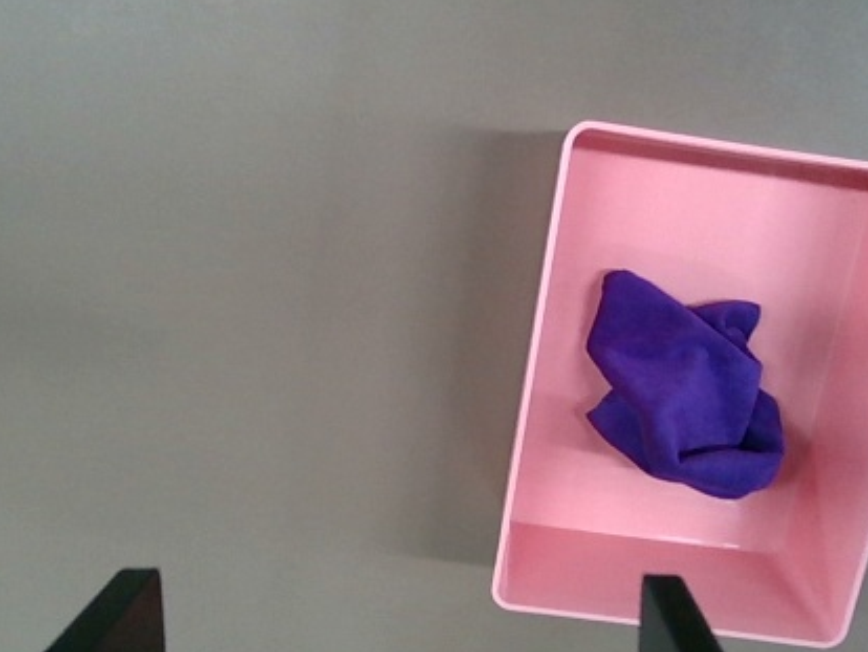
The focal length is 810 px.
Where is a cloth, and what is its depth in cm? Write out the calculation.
Position in the image: (684, 409)
Edge pixels: (598, 365), (779, 411)
Apparent size = √((779 − 598)² + (411 − 365)²) = 187 px
Real size ≈ 13.9 cm
Depth = focal length × real size ÷ apparent size = 810 × 13.9 ÷ 187 = 60.2 cm
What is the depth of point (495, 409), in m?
0.614
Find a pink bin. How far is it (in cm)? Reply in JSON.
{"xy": [843, 246], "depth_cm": 57.5}
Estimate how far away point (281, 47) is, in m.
0.550
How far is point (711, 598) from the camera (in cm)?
57.4
